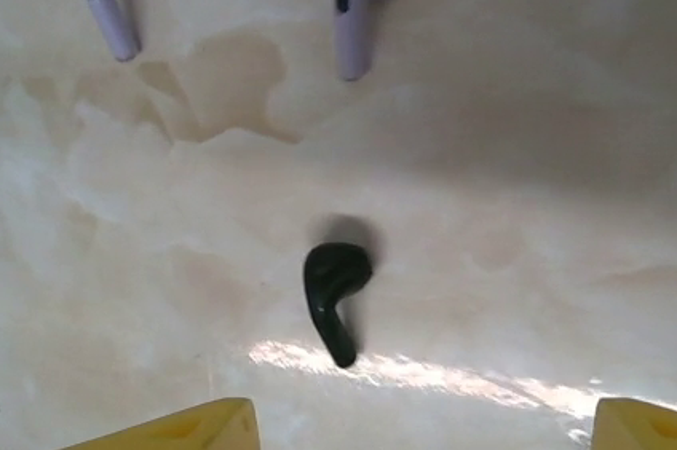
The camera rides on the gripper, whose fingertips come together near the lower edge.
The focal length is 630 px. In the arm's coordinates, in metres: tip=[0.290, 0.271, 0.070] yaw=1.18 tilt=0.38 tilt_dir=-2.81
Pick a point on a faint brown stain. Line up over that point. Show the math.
Faint brown stain: pixel (222, 90)
Spot straight below the gripper: (487, 300)
Offset right in the image ≈ -0.066 m
Offset up in the image ≈ 0.050 m
Image right, in the arm's axes = (cos(yaw), sin(yaw)) = (cos(1.18), sin(1.18)) = (0.381, 0.925)
Image up, in the arm's axes = (-sin(yaw), cos(yaw)) = (-0.925, 0.381)
Move = offset right · image right + offset up · image up = -0.066 · (0.381, 0.925) + 0.050 · (-0.925, 0.381) = (-0.071, -0.042) m
Goal = tip + move = (0.290, 0.271) + (-0.071, -0.042) = (0.219, 0.229) m
Distance to move = √((-0.071)² + (-0.042)²) = 0.082 m
Lined up already (within 0.02 m)? 0.082 ≥ 0.02, so no
